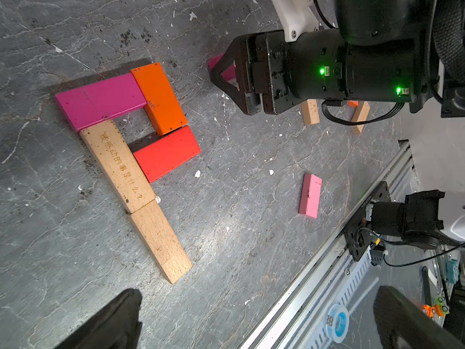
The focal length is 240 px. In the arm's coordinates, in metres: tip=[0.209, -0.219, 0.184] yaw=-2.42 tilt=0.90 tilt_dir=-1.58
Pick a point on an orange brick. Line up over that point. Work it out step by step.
Orange brick: at (162, 107)
Going straight down, the gripper lands at: (139, 248)
Gap right in the picture ≈ 0.007 m
Gap up in the picture ≈ 0.124 m
Picture right, in the arm's axes = (cos(yaw), sin(yaw)) = (cos(-2.42), sin(-2.42)) = (-0.751, -0.661)
Picture up, in the arm's axes = (-sin(yaw), cos(yaw)) = (0.661, -0.751)
Move = gap right × picture right + gap up × picture up = 0.007 × (-0.751, -0.661) + 0.124 × (0.661, -0.751) = (0.077, -0.098) m
New position = tip + move = (0.209, -0.219) + (0.077, -0.098) = (0.286, -0.317) m
Distance to move = √(0.077² + (-0.098)²) = 0.125 m
Lined up before moving (within 0.02 m)? 0.125 ≥ 0.02, so no
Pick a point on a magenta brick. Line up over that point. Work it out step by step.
Magenta brick: at (92, 104)
Going straight down, the gripper lands at: (139, 248)
Gap right in the picture ≈ -0.049 m
Gap up in the picture ≈ 0.112 m
Picture right, in the arm's axes = (cos(yaw), sin(yaw)) = (cos(-2.42), sin(-2.42)) = (-0.751, -0.661)
Picture up, in the arm's axes = (-sin(yaw), cos(yaw)) = (0.661, -0.751)
Move = gap right × picture right + gap up × picture up = -0.049 × (-0.751, -0.661) + 0.112 × (0.661, -0.751) = (0.111, -0.052) m
New position = tip + move = (0.209, -0.219) + (0.111, -0.052) = (0.320, -0.271) m
Distance to move = √(0.111² + (-0.052)²) = 0.123 m
Lined up before moving (within 0.02 m)? 0.123 ≥ 0.02, so no
